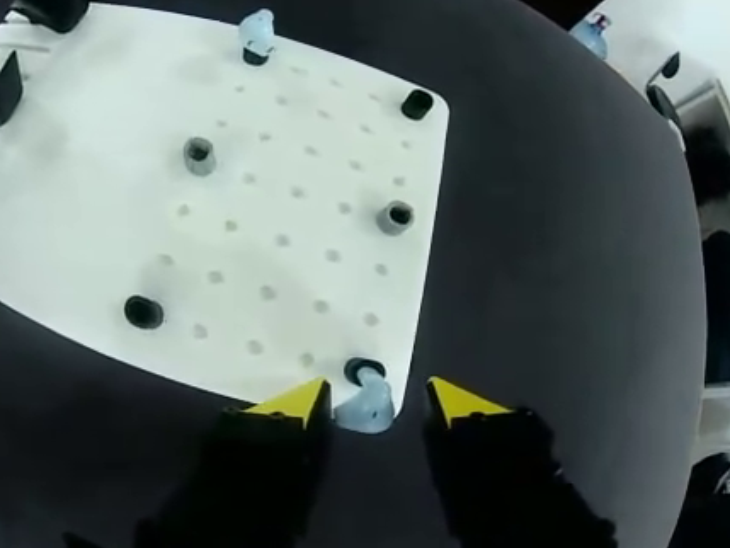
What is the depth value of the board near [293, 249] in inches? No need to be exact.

5 in.

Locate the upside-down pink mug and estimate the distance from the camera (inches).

Not in the image.

